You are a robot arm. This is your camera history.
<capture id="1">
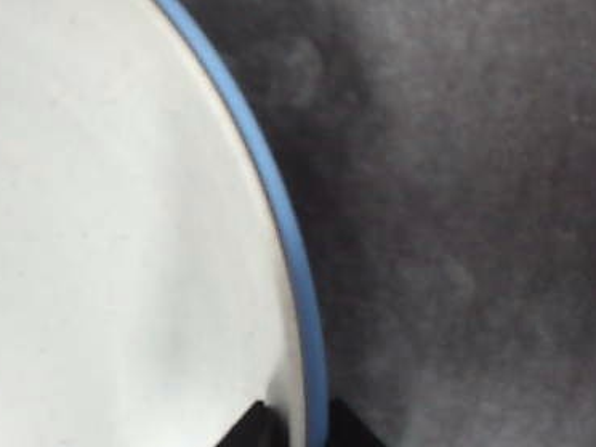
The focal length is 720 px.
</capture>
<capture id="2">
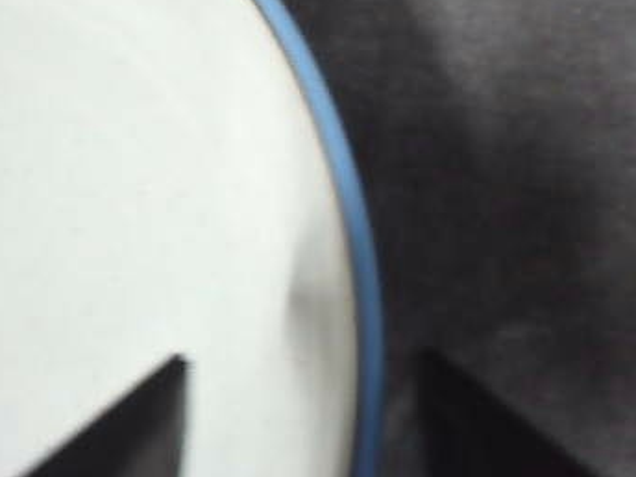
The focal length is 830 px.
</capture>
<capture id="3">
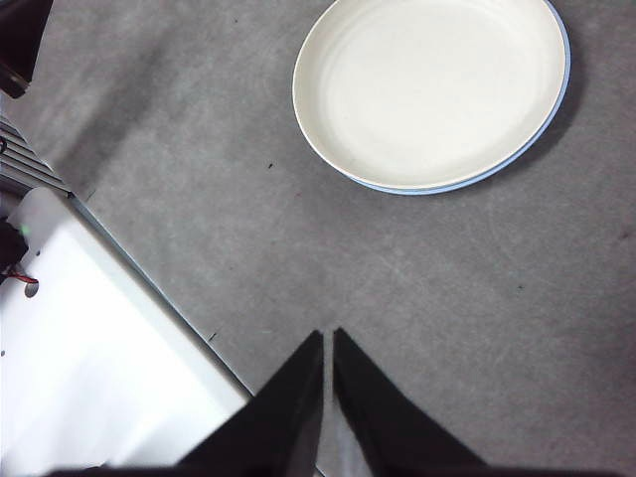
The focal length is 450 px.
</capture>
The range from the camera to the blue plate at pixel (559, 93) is 30.6 cm.
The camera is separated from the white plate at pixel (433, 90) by 36.6 cm.
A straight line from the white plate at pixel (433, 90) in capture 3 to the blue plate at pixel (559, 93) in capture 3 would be 9.7 cm long.
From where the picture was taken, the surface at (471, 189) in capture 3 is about 33.6 cm away.
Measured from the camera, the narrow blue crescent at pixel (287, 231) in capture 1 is 11.7 cm away.
